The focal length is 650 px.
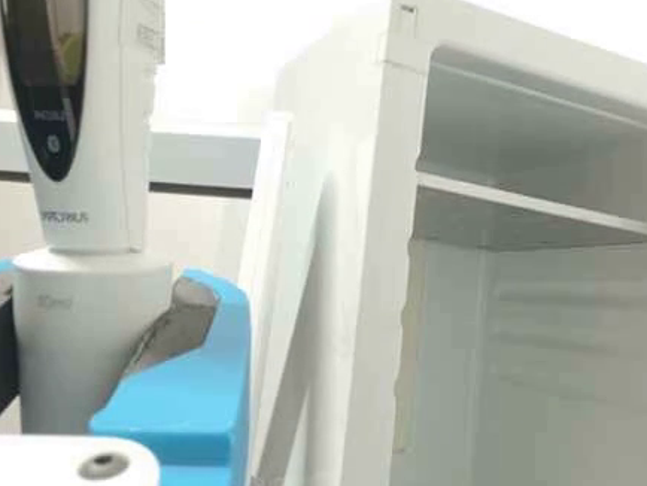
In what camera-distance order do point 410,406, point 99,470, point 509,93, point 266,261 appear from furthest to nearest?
point 410,406, point 509,93, point 266,261, point 99,470

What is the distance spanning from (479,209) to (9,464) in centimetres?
46.9

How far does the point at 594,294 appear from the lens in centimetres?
61.1

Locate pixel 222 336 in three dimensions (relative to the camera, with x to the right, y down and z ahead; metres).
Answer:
(-0.016, 0.015, 0.106)

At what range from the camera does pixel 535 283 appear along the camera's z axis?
677 mm

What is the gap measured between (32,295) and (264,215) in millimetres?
311

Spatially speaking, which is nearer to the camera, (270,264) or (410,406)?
(270,264)

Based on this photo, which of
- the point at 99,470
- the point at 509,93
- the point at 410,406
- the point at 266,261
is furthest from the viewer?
the point at 410,406

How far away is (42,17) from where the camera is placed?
0.098 m

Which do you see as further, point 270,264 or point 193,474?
point 270,264

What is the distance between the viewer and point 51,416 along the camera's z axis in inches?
4.42

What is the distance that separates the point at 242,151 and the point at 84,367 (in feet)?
1.111

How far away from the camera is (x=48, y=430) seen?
0.371 feet

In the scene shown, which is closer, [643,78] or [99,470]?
[99,470]

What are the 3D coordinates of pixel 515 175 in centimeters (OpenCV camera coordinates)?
(21.2, -7.6, 72.5)

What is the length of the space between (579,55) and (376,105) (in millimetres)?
174

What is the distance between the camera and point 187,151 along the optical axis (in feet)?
1.445

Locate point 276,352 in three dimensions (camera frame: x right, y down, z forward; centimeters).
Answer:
(-3.6, 8.4, 50.0)

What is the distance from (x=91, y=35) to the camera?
0.100m

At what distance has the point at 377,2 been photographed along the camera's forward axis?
1.398 ft

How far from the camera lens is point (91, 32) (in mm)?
100

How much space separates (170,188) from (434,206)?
0.669ft

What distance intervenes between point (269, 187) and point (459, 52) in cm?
15.7
